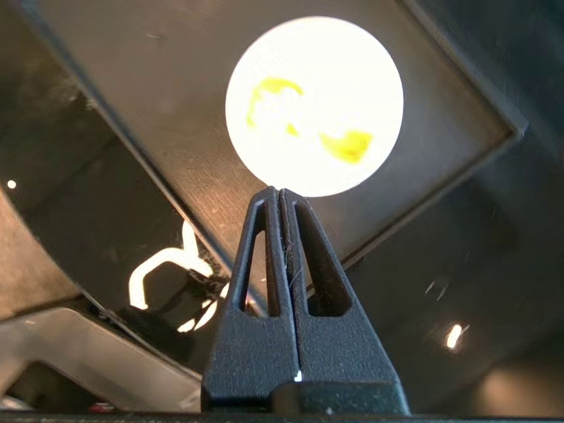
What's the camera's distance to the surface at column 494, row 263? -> 312 mm or so.
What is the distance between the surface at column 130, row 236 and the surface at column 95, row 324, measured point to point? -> Approximately 272 mm.
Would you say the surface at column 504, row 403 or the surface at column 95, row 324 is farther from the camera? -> It's the surface at column 95, row 324.
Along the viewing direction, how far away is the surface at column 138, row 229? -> It's about 326 mm away.
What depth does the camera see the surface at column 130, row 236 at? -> It's roughly 326 mm from the lens.
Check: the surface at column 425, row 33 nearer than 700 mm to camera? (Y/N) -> Y
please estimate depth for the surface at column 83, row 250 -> The depth is 329 mm.
